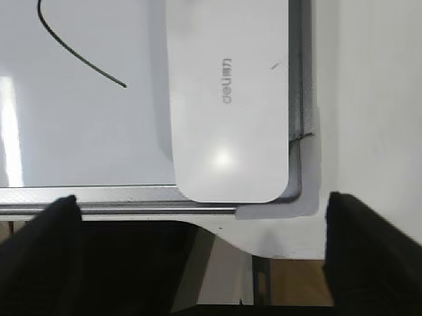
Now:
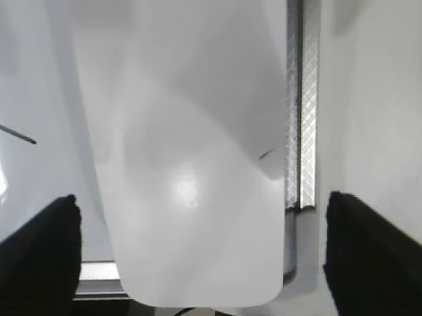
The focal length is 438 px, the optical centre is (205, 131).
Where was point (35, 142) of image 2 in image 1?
[125, 86]
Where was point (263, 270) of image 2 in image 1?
[274, 163]
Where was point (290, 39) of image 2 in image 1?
[294, 14]
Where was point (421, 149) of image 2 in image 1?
[391, 101]
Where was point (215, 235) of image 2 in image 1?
[241, 129]
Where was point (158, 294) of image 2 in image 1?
[199, 184]
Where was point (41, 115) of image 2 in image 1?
[132, 66]
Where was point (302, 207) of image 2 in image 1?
[304, 135]
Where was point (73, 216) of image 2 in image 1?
on the gripper
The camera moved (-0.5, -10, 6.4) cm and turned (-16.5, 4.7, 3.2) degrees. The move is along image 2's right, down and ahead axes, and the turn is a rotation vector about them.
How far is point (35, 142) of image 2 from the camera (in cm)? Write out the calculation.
Same point in image 1: (125, 86)
Lens distortion: small
Corrected for the turn = (125, 86) rotated by (16.5, -4.7, -3.2) degrees = (73, -45)
Parallax in y = -45 − 142 = -187 px
Pixels from centre = -45 − 131 = -176 px
Depth = (focal length × move down − pixels from centre × move ahead) ÷ parallax = (438 × (-10) − (-176) × 6.4) ÷ (-187) = (-4380 − (-1126.4)) ÷ (-187) = -3253.6 ÷ (-187) = 17.4 cm
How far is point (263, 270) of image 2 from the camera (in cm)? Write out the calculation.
Same point in image 1: (274, 163)
Lens distortion: small
Corrected for the turn = (274, 163) rotated by (16.5, -4.7, -3.2) degrees = (237, 33)
Parallax in y = 33 − 270 = -237 px
Pixels from centre = 33 − 131 = -98 px
Depth = (focal length × move down − pixels from centre × move ahead) ÷ parallax = (438 × (-10) − (-98) × 6.4) ÷ (-237) = (-4380 − (-627.2)) ÷ (-237) = -3752.8 ÷ (-237) = 15.8 cm
